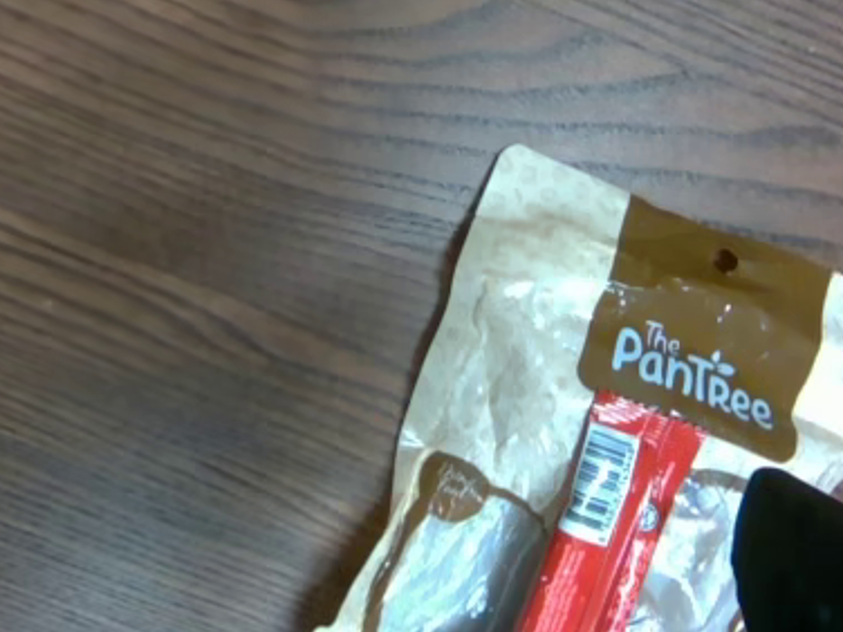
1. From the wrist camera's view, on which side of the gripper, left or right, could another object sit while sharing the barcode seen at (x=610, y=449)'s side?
right
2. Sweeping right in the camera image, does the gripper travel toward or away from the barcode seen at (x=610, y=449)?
toward
